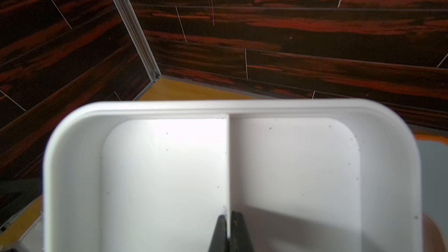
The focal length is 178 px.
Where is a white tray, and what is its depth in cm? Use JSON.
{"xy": [165, 171], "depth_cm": 10.3}
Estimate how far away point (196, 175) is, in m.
0.104
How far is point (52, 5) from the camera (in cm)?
49.5
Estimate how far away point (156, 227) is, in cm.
10.4
